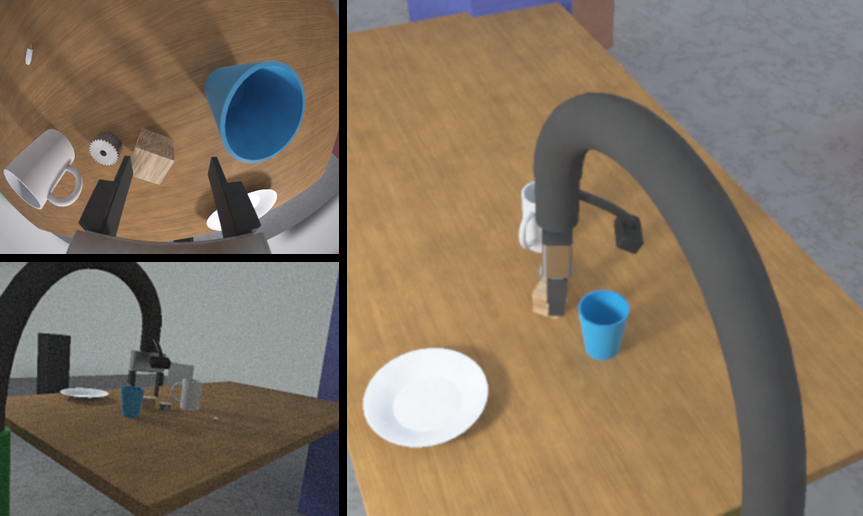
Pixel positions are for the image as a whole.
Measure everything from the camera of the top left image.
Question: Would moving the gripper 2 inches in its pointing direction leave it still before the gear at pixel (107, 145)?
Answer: No.

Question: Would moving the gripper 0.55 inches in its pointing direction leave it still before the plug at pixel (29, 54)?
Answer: Yes.

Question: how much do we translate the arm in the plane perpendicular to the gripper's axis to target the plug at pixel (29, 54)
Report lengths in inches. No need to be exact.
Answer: 8 to the left, 5 up

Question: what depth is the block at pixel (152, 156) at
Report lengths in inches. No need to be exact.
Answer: 6

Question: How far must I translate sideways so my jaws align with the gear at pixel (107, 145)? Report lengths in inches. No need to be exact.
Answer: 3 to the left

